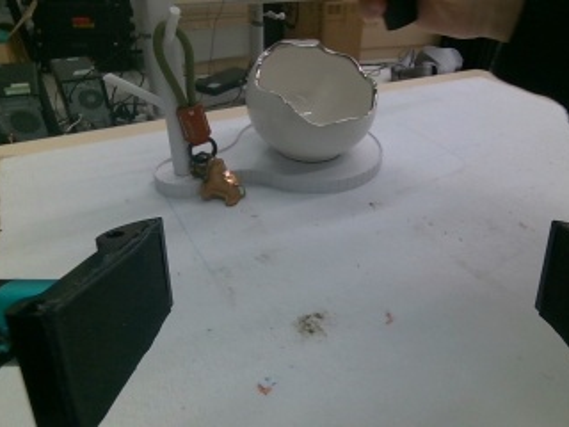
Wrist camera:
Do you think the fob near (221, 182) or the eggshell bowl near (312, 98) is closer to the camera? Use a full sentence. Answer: Of the eggshell bowl near (312, 98) and the fob near (221, 182), the one nearer the lens is the fob.
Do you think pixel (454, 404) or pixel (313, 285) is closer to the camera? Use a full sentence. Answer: Of pixel (313, 285) and pixel (454, 404), the one nearer the lens is pixel (454, 404).
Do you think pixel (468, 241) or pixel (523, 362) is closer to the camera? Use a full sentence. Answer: Of pixel (523, 362) and pixel (468, 241), the one nearer the lens is pixel (523, 362).
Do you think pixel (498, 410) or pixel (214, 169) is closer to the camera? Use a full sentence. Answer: Of pixel (214, 169) and pixel (498, 410), the one nearer the lens is pixel (498, 410).
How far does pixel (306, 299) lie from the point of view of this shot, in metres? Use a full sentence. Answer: As far as I can tell, pixel (306, 299) is 0.281 metres from the camera.
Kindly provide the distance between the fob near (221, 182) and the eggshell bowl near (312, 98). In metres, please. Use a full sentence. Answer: The direct distance between the fob near (221, 182) and the eggshell bowl near (312, 98) works out to 0.156 metres.
